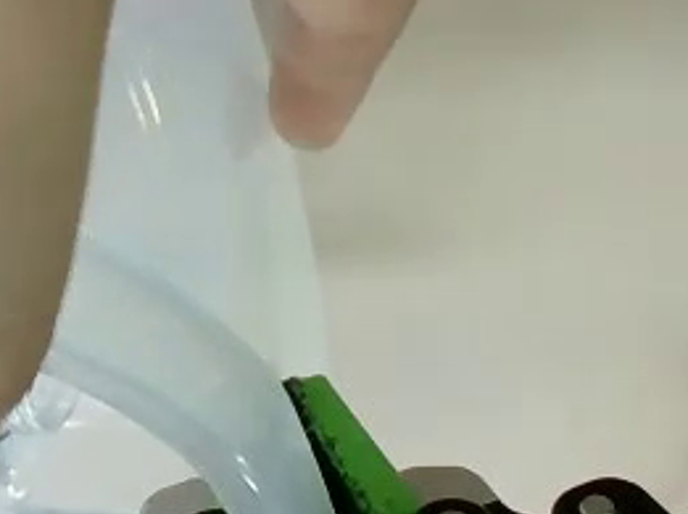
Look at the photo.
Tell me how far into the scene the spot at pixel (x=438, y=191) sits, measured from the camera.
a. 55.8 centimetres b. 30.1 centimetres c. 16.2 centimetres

b

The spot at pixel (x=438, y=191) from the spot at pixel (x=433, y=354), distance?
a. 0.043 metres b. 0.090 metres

b

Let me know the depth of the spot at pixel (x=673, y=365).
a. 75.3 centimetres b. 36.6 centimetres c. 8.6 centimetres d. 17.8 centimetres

b

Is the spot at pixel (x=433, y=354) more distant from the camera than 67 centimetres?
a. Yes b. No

b

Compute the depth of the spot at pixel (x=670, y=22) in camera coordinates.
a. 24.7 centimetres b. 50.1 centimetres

a

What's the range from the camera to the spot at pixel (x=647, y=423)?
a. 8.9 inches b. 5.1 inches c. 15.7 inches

c

